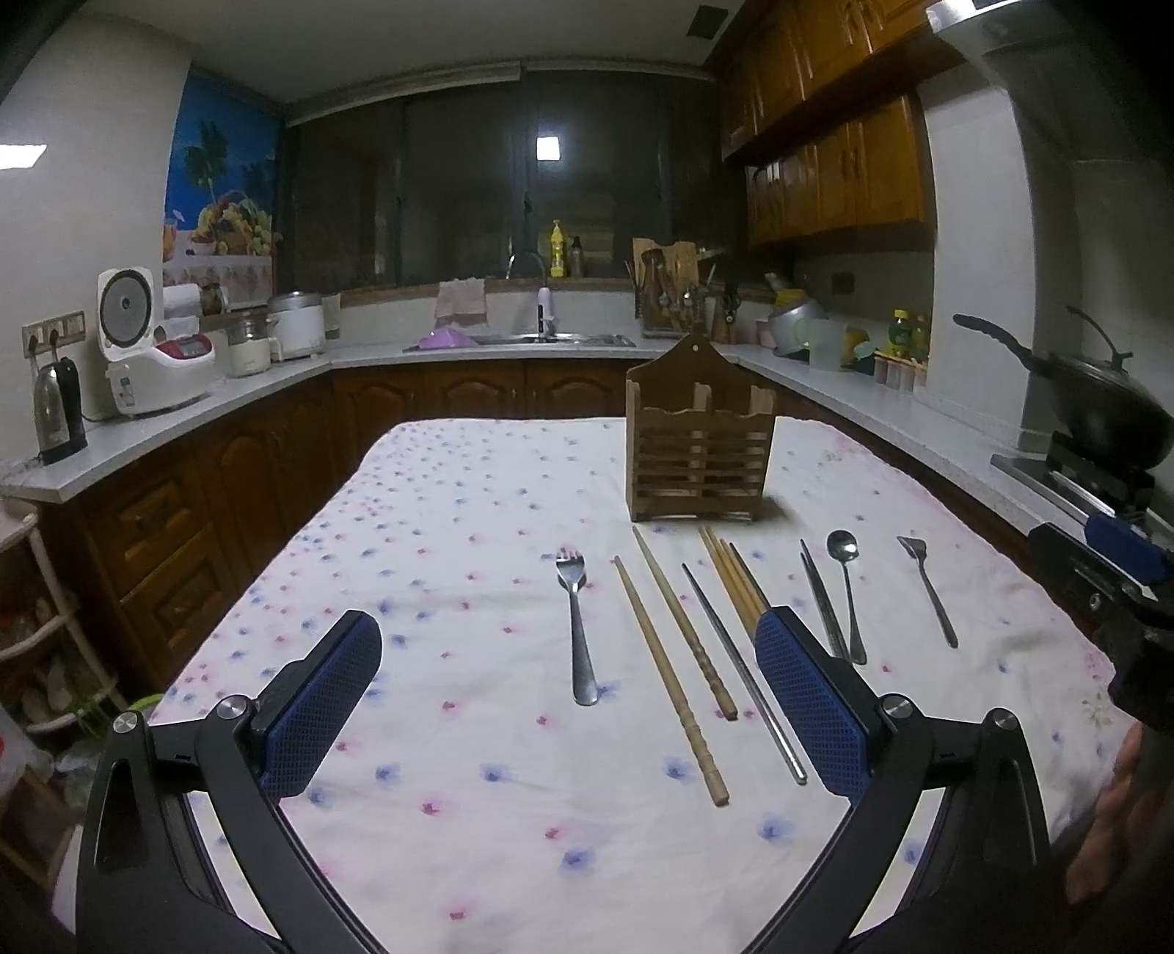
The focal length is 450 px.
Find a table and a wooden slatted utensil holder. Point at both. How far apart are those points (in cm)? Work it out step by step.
Table: at (439, 515), depth ≈ 46.0 cm
Wooden slatted utensil holder: at (698, 456), depth ≈ 43.0 cm
Difference in the image plane ≈ 26.8 cm
Depth difference = 46.0 - 43.0 = 3.0 cm
Total distance = √(difference in the image plane² + depth difference²) = √(26.8² + 3.0²) = 27.0 cm
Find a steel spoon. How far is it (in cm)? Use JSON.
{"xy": [846, 585], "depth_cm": 33.4}
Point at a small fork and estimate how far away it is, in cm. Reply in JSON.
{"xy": [927, 585], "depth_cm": 31.5}
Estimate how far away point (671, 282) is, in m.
1.67
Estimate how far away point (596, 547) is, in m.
0.41
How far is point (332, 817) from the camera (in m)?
0.16
